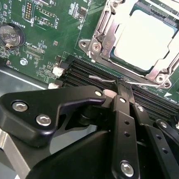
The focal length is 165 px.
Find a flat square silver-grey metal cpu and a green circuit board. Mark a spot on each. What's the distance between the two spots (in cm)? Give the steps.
Flat square silver-grey metal cpu: at (146, 39), depth ≈ 14.0 cm
Green circuit board: at (38, 29), depth ≈ 15.2 cm
Difference in the image plane ≈ 9.9 cm
Depth difference = 15.2 - 14.0 = 1.2 cm
Straight-line distance = √(difference in the image plane² + depth difference²) = √(9.9² + 1.2²) = 10.0 cm
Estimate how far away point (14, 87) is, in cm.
16.9
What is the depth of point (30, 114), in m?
0.073
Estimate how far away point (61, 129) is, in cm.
9.9
